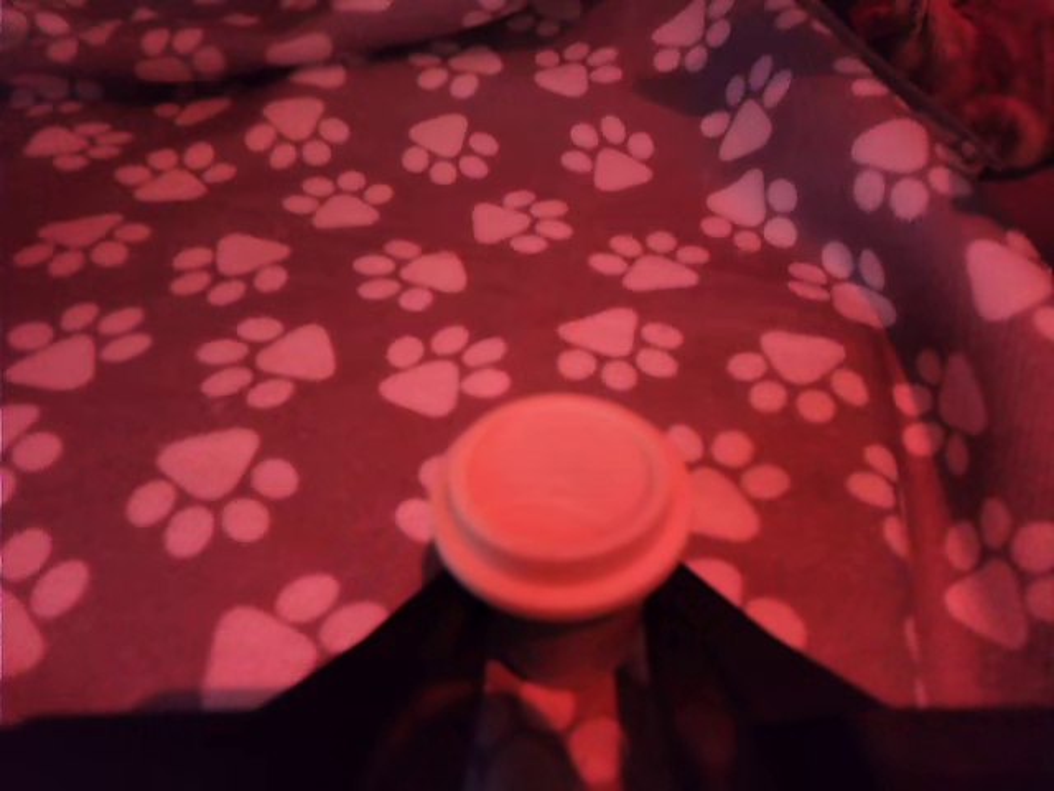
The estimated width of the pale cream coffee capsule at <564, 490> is 35 mm.
